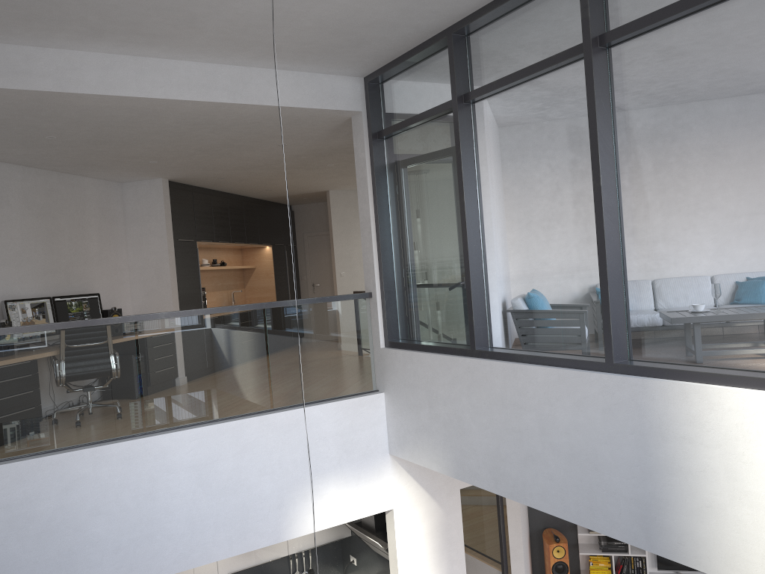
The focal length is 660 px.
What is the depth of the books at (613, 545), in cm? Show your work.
Endpoints: (598, 543), (627, 544)
True size: about 37.8 cm
Apparent size = sqrt((627 - 598)^2 + (544 - 543)^2) = 29 px
Distance = focal length * true size / apparent size = 660 * 37.8 / 29 = 860.3 cm
